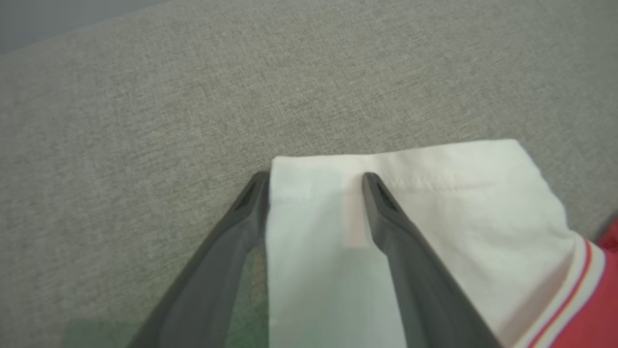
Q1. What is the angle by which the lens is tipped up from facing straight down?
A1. 17 deg

